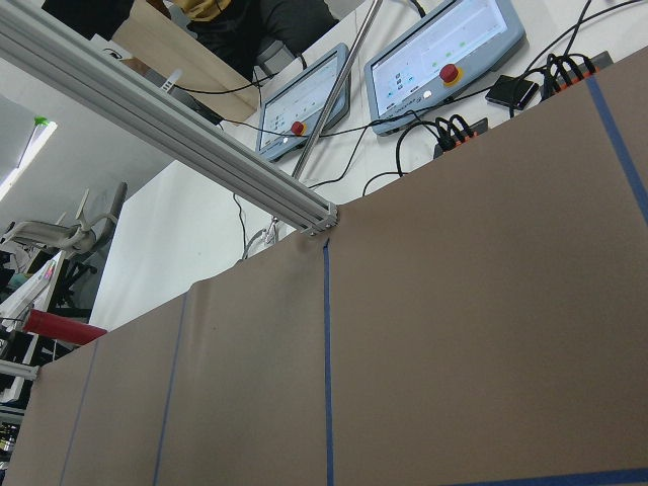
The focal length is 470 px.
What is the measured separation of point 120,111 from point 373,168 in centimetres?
48.0

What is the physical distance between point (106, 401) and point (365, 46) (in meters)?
0.98

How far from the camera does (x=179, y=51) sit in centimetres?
120.1

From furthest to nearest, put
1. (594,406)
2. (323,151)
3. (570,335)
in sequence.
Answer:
(323,151), (570,335), (594,406)

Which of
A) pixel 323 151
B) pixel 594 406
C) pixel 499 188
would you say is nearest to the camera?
pixel 594 406

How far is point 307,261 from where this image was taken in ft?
2.43

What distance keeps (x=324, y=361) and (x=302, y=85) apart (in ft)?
2.49

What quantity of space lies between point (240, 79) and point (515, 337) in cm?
111.8

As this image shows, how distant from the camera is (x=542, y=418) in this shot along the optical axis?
1.381ft

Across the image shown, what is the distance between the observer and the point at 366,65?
3.219 ft

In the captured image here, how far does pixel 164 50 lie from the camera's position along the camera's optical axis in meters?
1.19

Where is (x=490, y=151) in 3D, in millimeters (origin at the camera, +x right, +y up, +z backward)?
(204, 112, -580)

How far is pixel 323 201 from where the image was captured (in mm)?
704

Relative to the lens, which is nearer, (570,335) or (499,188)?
(570,335)

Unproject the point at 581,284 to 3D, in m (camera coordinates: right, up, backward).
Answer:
(0.243, -0.040, -0.443)

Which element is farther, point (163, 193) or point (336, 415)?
point (163, 193)

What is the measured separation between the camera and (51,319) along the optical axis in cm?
133.4

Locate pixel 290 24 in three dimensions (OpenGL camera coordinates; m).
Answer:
(-0.101, 0.622, -1.343)

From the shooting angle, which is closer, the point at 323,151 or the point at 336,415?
the point at 336,415

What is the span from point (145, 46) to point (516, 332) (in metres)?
1.12

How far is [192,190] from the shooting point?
1.43 metres

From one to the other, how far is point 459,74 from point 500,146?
10.24 inches

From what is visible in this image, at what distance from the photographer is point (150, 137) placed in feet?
1.83
